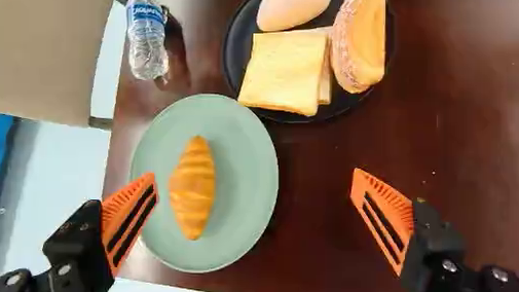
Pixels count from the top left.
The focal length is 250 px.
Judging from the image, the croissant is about 14.0 centimeters long.
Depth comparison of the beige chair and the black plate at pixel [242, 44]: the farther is the beige chair.
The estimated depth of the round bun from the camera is 34.5 centimeters.
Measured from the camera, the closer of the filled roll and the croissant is the filled roll.
